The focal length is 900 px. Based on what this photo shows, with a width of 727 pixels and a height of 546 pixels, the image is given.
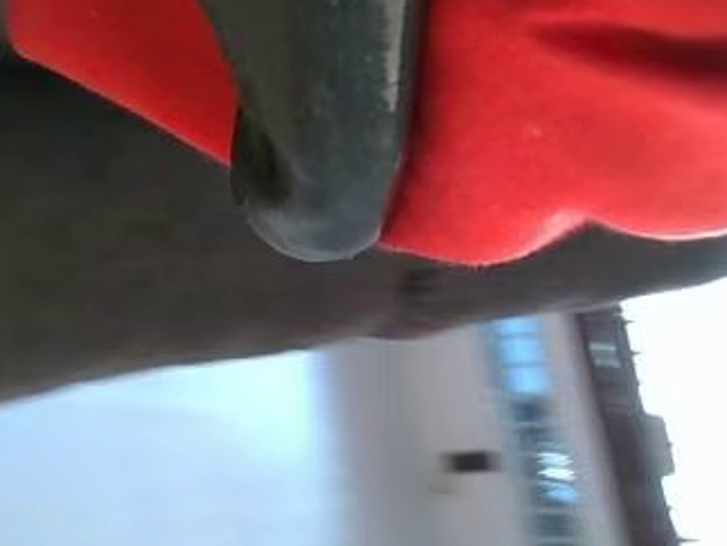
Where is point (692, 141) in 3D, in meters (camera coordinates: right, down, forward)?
(0.026, -0.010, 0.070)

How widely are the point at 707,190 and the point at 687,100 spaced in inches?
0.48

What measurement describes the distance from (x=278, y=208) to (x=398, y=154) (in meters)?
0.01

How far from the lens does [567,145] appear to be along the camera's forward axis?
7.0 cm

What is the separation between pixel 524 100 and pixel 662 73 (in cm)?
1.0

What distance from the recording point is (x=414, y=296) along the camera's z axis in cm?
86.1

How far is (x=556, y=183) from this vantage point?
0.243 feet

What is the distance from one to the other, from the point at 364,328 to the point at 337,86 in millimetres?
775

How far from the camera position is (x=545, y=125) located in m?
0.07

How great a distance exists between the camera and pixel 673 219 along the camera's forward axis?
0.08 metres

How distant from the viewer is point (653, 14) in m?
0.06

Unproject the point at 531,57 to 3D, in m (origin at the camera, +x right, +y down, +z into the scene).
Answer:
(0.012, -0.015, 0.063)

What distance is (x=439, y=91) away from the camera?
0.07 meters

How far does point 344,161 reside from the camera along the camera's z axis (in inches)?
2.69

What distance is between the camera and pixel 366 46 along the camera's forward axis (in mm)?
59

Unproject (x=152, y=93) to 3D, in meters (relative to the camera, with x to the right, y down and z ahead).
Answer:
(-0.025, -0.022, 0.107)
